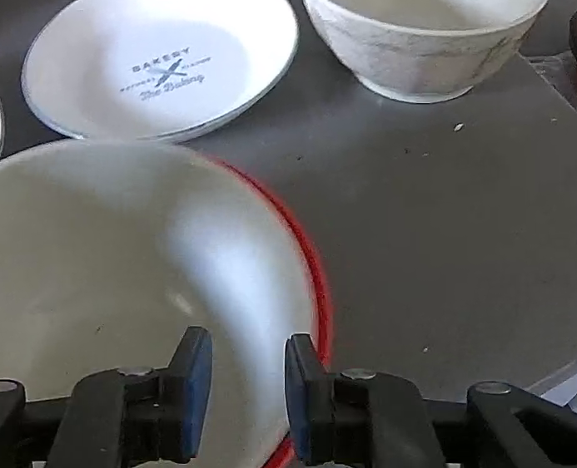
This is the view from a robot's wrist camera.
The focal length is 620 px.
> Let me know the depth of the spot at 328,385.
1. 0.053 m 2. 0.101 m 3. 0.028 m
2. 0.101 m
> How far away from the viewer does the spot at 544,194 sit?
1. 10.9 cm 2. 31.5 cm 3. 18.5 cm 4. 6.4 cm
2. 31.5 cm
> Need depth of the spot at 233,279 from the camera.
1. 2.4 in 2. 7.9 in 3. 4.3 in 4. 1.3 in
2. 7.9 in
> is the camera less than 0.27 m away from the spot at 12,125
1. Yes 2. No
2. No
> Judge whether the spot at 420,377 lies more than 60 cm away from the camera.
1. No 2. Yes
1. No
